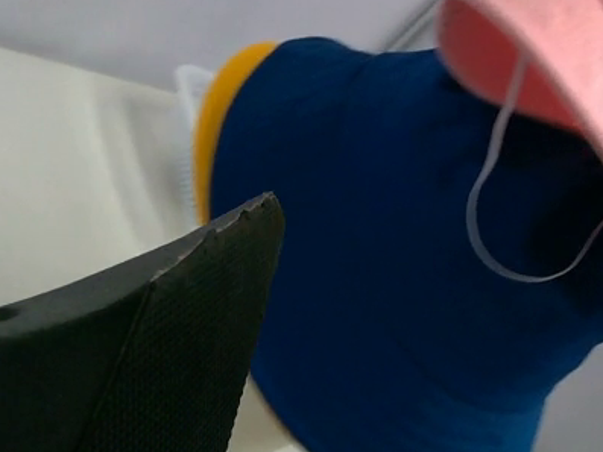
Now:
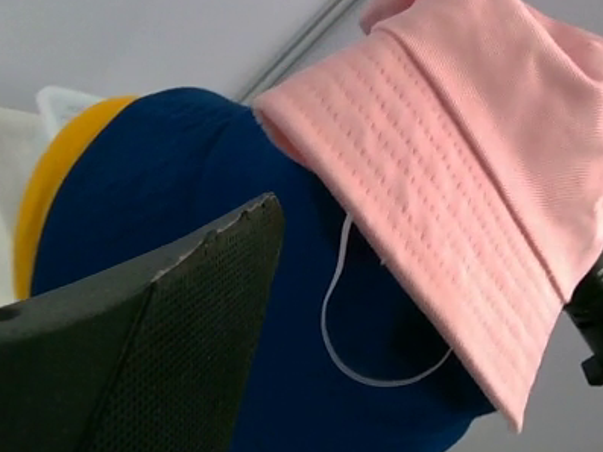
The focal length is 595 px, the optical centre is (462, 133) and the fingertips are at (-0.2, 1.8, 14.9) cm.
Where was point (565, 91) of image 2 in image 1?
out of view
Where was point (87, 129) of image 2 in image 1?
[240, 70]
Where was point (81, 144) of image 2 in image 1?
[238, 82]
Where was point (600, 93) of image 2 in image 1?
out of view
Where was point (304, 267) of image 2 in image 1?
[440, 178]
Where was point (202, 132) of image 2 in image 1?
[346, 68]
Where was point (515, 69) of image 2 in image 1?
out of view
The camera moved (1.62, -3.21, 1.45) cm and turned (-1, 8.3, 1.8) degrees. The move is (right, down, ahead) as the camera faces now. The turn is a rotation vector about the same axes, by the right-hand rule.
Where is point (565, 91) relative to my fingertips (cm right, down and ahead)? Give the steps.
Same point in image 1: out of view, so can't triangulate
Depth ≈ 21.1 cm
Right of the camera = (x − centre x) × depth ÷ focal length = (565 − 462) × 21.1 ÷ 595 = 3.7 cm
Down from the camera = (y − centre y) × depth ÷ focal length = (91 − 133) × 21.1 ÷ 595 = -1.5 cm
From the fingertips = (right, down, depth) − fingertips = (3.7, -1.5, 21.1) − (-0.2, 1.8, 14.9) = (3.9, -3.3, 6.2) cm
Would closing now pinch that exact spot? no
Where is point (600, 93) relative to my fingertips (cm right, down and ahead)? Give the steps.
Same point in image 1: out of view, so can't triangulate
Depth ≈ 21.2 cm
Right of the camera = (x − centre x) × depth ÷ focal length = (600 − 462) × 21.2 ÷ 595 = 4.9 cm
Down from the camera = (y − centre y) × depth ÷ focal length = (93 − 133) × 21.2 ÷ 595 = -1.4 cm
From the fingertips = (right, down, depth) − fingertips = (4.9, -1.4, 21.2) − (-0.2, 1.8, 14.9) = (5.1, -3.2, 6.3) cm
Would closing now pinch that exact spot? no
